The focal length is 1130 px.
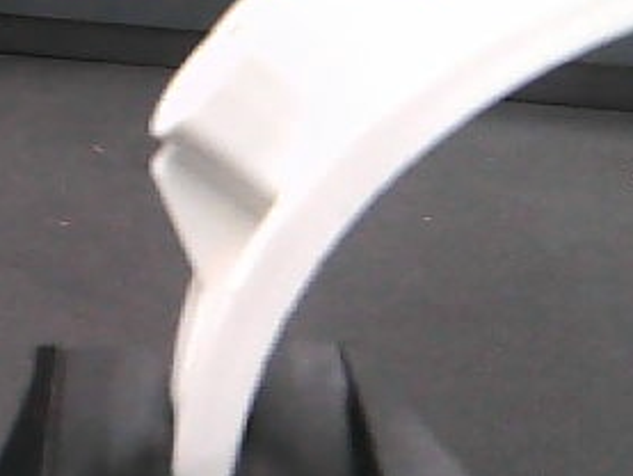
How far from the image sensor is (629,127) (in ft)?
2.95

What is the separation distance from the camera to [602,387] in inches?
24.61

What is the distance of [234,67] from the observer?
0.312 feet

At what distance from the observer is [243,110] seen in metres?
0.09

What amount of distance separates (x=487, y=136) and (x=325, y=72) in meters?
0.81

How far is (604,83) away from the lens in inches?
35.99

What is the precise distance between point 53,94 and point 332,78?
89.7 centimetres

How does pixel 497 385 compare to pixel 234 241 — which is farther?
pixel 497 385

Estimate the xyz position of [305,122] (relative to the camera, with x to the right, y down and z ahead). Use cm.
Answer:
(-0.1, -0.9, 9.1)

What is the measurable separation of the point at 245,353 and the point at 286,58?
2.5cm

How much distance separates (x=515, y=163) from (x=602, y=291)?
0.561ft

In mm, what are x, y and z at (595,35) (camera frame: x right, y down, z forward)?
(21, -15, 88)

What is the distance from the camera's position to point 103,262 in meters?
0.72

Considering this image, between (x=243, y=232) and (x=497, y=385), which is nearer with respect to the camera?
(x=243, y=232)

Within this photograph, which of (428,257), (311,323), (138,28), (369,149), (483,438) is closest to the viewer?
(369,149)

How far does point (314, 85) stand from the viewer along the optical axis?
0.09 meters

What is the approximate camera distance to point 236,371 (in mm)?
91

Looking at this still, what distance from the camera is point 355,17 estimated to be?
98 mm

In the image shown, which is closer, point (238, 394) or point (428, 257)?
point (238, 394)

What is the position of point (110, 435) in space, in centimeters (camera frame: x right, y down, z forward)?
(-1.8, 1.7, 9.7)

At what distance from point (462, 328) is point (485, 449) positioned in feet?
0.33

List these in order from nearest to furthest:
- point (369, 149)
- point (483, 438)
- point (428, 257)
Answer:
point (369, 149) < point (483, 438) < point (428, 257)
